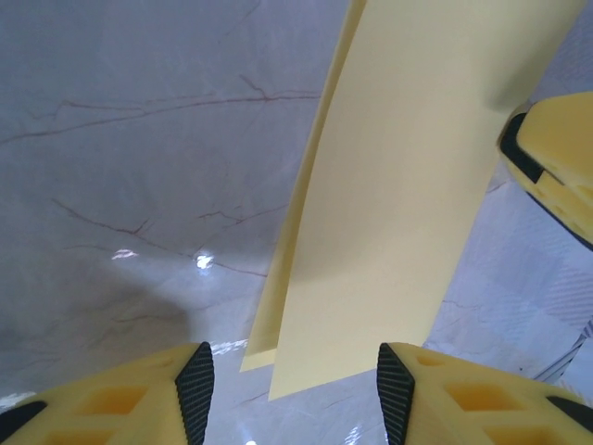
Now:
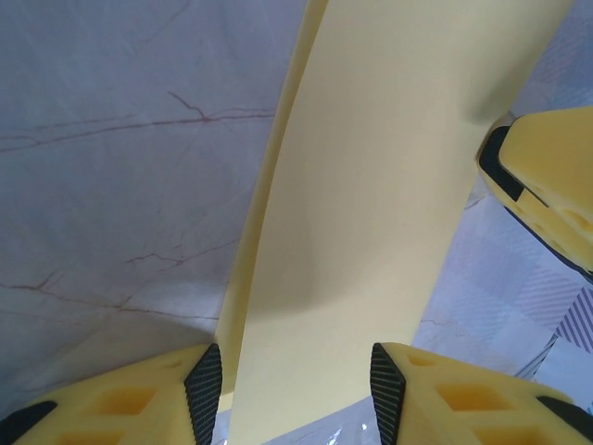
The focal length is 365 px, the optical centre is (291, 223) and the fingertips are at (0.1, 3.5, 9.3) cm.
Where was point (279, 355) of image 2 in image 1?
[316, 318]
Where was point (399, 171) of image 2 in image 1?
[425, 152]
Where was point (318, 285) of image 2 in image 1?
[349, 254]
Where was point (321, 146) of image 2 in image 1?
[358, 125]
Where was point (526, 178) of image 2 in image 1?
[542, 156]
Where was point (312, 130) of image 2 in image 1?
[351, 110]
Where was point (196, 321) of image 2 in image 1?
[249, 276]
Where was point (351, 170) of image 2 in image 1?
[383, 148]
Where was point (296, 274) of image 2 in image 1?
[332, 242]
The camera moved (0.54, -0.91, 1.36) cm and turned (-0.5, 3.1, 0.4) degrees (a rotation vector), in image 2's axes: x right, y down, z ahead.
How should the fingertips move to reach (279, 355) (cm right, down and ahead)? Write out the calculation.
Match in image 1: (316, 318)
Lens distortion: small
Without the rotation = (316, 318) rotated by (0.5, -3.1, -0.4) degrees = (297, 314)
Shift in y = 314 − 355 = -41 px
Pixels from centre = 314 − 223 = 91 px
Depth = (focal length × move down − pixels from centre × move ahead) / shift = (365 × (-0.91) − 91 × 1.36) / (-41) = (-332.15 − 123.76) / (-41) = -455.91 / (-41) = 11.1 cm
Right of the camera = (x − centre x) × depth / focal length = (279 − 291) × 11.1 / 365 = -0.4 cm
Down from the camera = (y − centre y) × depth / focal length = (355 − 223) × 11.1 / 365 = 4.0 cm
Offset = (right, down, depth) − fingertips = (-0.4, 4.0, 11.1) − (0.1, 3.5, 9.3) = (-0.5, 0.5, 1.8) cm
Between the fingers? maybe
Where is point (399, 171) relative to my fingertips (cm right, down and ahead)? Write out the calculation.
Match in image 1: (425, 152)
Lens distortion: small
Without the rotation = (425, 152) rotated by (0.5, -3.1, -0.4) degrees = (403, 149)
Shift in y = 149 − 171 = -22 px
Pixels from centre = 149 − 223 = -74 px
Depth = (focal length × move down − pixels from centre × move ahead) / shift = (365 × (-0.91) − (-74) × 1.36) / (-22) = (-332.15 − (-100.64)) / (-22) = -231.51 / (-22) = 10.5 cm
Right of the camera = (x − centre x) × depth / focal length = (399 − 291) × 10.5 / 365 = 3.1 cm
Down from the camera = (y − centre y) × depth / focal length = (171 − 223) × 10.5 / 365 = -1.5 cm
Offset = (right, down, depth) − fingertips = (3.1, -1.5, 10.5) − (0.1, 3.5, 9.3) = (3.0, -5.0, 1.2) cm
Between the fingers? no
